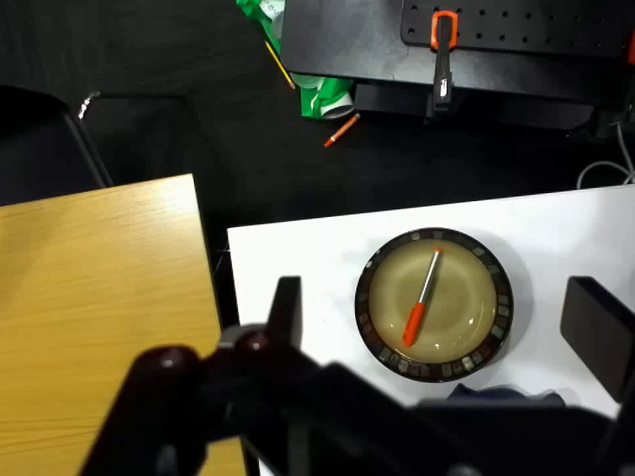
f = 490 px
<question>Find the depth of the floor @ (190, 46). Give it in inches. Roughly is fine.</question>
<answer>54 inches</answer>
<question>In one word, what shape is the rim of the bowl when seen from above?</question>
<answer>Round</answer>
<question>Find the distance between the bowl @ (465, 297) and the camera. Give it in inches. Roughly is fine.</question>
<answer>26 inches</answer>
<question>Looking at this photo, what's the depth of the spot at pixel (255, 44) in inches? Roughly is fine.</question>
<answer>53 inches</answer>
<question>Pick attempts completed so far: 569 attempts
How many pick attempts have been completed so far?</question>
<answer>569 pick attempts have been completed so far.</answer>
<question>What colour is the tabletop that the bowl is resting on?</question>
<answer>The tabletop under the bowl is white.</answer>
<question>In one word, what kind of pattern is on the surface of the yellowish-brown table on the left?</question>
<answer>Woodgrain</answer>
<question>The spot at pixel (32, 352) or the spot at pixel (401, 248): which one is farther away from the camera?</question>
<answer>the spot at pixel (32, 352)</answer>
